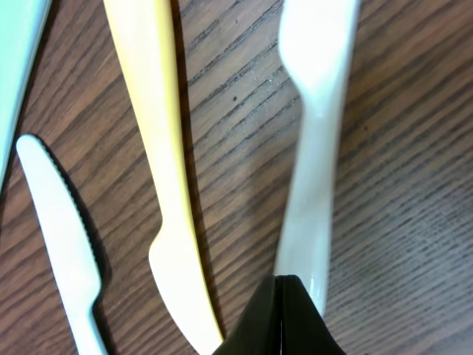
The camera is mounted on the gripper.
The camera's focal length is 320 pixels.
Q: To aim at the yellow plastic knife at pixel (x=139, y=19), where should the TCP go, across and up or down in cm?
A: About 4.4 cm left and 7.5 cm up.
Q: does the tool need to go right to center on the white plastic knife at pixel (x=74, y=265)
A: no
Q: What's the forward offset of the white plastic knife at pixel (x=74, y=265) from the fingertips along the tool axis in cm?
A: 3.8 cm ahead.
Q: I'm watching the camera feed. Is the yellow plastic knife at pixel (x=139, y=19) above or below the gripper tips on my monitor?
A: In the image, the yellow plastic knife at pixel (x=139, y=19) is above the gripper tips.
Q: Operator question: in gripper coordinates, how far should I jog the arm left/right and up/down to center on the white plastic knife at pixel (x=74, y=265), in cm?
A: Go 8.9 cm left and 2.3 cm down.
